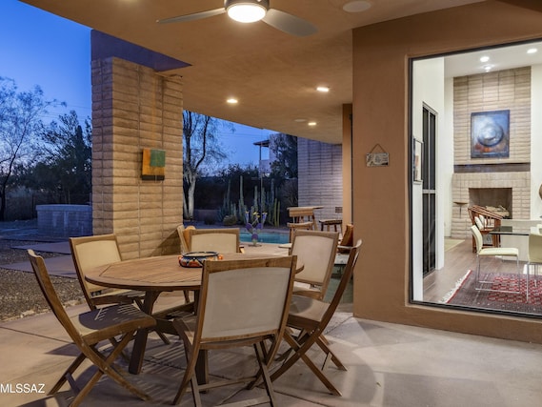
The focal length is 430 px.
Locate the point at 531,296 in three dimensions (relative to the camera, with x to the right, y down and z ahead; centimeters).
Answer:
(233, 84, 388)

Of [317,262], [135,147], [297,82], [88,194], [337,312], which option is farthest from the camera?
[88,194]

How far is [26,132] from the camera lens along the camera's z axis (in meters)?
14.9

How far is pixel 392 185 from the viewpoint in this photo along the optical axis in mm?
3577

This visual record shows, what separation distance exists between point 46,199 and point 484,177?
13599 millimetres

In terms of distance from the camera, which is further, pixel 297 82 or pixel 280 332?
pixel 297 82

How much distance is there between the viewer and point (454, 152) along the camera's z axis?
8.07m

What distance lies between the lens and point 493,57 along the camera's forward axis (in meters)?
4.58

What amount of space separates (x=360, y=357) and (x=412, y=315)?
91 cm

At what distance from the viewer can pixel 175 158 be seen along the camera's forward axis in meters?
5.17

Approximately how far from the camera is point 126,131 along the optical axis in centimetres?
456

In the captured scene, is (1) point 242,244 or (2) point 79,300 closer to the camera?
(2) point 79,300

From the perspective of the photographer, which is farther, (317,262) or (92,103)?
(92,103)

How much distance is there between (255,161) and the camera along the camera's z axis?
58.3 ft

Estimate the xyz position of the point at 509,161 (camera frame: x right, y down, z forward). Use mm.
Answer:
(4249, -748, 7715)

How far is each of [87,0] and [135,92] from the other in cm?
162

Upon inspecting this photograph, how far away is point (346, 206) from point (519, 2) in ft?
17.1

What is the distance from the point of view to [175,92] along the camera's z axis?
521 centimetres

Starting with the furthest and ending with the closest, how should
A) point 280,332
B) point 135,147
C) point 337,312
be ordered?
point 135,147 → point 337,312 → point 280,332

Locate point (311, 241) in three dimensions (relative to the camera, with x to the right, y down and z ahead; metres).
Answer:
(0.30, 0.28, 3.14)

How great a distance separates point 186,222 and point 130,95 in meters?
10.7

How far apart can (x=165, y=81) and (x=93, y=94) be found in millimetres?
866

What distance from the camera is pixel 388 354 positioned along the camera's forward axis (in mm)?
2865
